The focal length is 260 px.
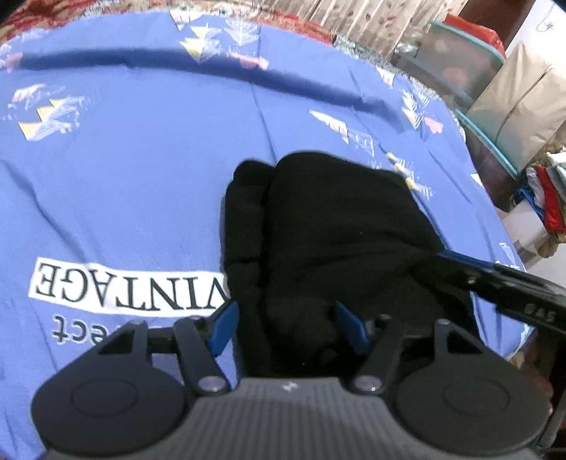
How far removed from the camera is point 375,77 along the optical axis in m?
0.629

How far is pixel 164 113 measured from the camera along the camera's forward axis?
0.308 meters

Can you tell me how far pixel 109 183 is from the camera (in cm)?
20.4

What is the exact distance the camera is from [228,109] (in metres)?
0.377

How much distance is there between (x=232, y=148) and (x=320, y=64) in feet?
1.373

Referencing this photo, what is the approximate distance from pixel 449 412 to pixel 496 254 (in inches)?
21.79

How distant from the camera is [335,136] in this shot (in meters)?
0.455

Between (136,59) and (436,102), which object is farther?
(436,102)

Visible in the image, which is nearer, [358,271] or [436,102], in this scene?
[358,271]

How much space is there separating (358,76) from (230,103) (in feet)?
1.349

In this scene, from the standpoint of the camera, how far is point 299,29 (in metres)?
0.646

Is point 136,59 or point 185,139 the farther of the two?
point 136,59

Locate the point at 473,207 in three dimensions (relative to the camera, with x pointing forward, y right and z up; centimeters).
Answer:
(55.3, 46.8, 10.0)

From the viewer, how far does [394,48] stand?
1.077 m

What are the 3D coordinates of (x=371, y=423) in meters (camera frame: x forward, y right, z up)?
(0.046, 0.017, -0.038)

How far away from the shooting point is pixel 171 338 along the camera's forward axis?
0.088 meters

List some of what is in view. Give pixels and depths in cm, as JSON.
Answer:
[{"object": "blue bedsheet", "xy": [134, 170], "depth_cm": 22.9}, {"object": "pants", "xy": [328, 241], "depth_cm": 18.9}]

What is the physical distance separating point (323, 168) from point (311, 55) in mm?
501
